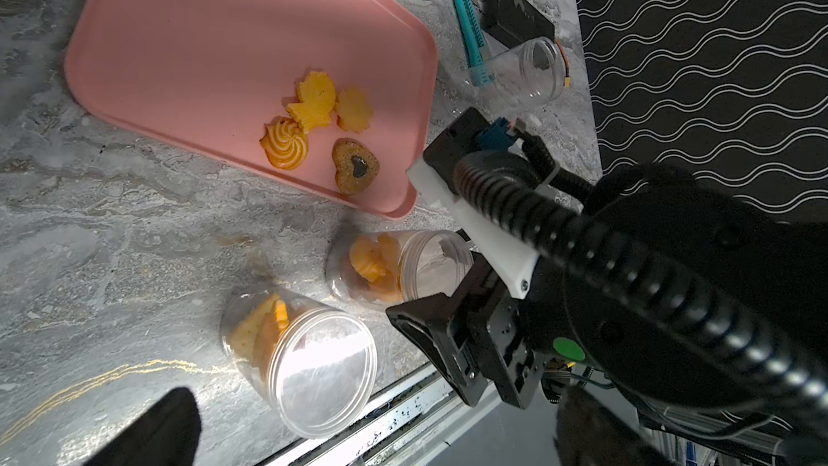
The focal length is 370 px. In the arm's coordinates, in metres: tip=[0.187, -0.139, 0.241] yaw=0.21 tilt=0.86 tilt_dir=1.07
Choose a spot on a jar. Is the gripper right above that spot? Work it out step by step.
Jar: at (301, 349)
Where the gripper would land: (192, 312)
Error right in the image ≈ 0.031 m
Error up in the image ≈ -0.009 m
Image right, in the arm's axes = (cos(yaw), sin(yaw)) = (cos(0.21), sin(0.21)) = (0.978, 0.208)
Image up, in the arm's axes = (-sin(yaw), cos(yaw)) = (-0.208, 0.978)
Move = error right · image right + error up · image up = 0.031 · (0.978, 0.208) + (-0.009) · (-0.208, 0.978) = (0.032, -0.002) m
New position = tip + move = (0.187, -0.139) + (0.032, -0.002) = (0.219, -0.141) m
Length of the move = √(0.032² + (-0.002)²) = 0.032 m
Lined up (within 0.02 m)? 0.032 ≥ 0.02, so no
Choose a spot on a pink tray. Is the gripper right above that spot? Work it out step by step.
Pink tray: at (226, 5)
Where the gripper would land: (192, 312)
Error right in the image ≈ 0.011 m
Error up in the image ≈ 0.228 m
Image right, in the arm's axes = (cos(yaw), sin(yaw)) = (cos(0.21), sin(0.21)) = (0.978, 0.208)
Image up, in the arm's axes = (-sin(yaw), cos(yaw)) = (-0.208, 0.978)
Move = error right · image right + error up · image up = 0.011 · (0.978, 0.208) + 0.228 · (-0.208, 0.978) = (-0.037, 0.225) m
New position = tip + move = (0.187, -0.139) + (-0.037, 0.225) = (0.150, 0.086) m
Length of the move = √((-0.037)² + 0.225²) = 0.228 m
Lined up (within 0.02 m)? 0.228 ≥ 0.02, so no
